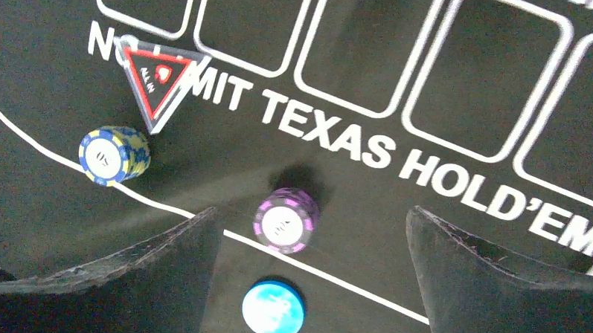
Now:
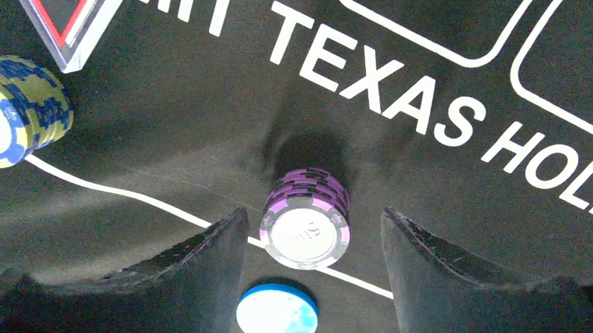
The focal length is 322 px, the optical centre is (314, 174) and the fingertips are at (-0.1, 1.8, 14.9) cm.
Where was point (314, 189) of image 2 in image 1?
[288, 195]
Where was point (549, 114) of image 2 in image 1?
[435, 144]
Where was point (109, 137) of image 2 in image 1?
[170, 172]
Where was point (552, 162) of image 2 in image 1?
[449, 177]
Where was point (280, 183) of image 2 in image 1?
[270, 196]
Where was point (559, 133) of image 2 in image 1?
[447, 156]
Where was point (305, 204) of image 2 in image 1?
[280, 203]
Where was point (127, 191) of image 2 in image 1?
[177, 208]
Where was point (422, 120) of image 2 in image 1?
[353, 151]
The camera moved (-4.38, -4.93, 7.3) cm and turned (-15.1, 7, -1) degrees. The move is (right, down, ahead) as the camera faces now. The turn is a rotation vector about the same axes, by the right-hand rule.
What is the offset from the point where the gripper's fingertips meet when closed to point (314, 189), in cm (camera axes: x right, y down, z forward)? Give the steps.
Same point in image 1: (288, 195)
Lens distortion: small
Corrected for the turn = (288, 195) rotated by (15.1, -7, 1) degrees = (247, 108)
Disparity in y = 108 − 189 = -81 px
Pixels from centre = 108 − 174 = -66 px
Depth = (focal length × move down − pixels from centre × move ahead) / disparity = (322 × (-4.93) − (-66) × 7.3) / (-81) = (-1587.46 − (-481.8)) / (-81) = -1105.66 / (-81) = 13.7 cm
Right of the camera = (x − centre x) × depth / focal length = (314 − 314) × 13.7 / 322 = 0.0 cm
Down from the camera = (y − centre y) × depth / focal length = (189 − 174) × 13.7 / 322 = 0.6 cm
Offset = (right, down, depth) − fingertips = (0.0, 0.6, 13.7) − (-0.1, 1.8, 14.9) = (0.1, -1.2, -1.2) cm
If I closed now, would that point be between the fingertips? maybe
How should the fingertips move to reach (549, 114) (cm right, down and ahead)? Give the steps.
Same point in image 1: (435, 144)
Lens distortion: small
Corrected for the turn = (435, 144) rotated by (15.1, -7, 1) degrees = (399, 59)
Disparity in x = 399 − 549 = -150 px
Pixels from centre = 399 − 314 = 85 px
Depth = (focal length × move right − pixels from centre × move ahead) / disparity = (322 × (-4.38) − 85 × 7.3) / (-150) = (-1410.36 − 620.5) / (-150) = -2030.86 / (-150) = 13.5 cm
Right of the camera ≈ 10.0 cm
Down from the camera ≈ -2.6 cm
Offset = (right, down, depth) − fingertips = (10.0, -2.6, 13.5) − (-0.1, 1.8, 14.9) = (10.1, -4.4, -1.4) cm
If I closed now, would that point be between the fingertips? no
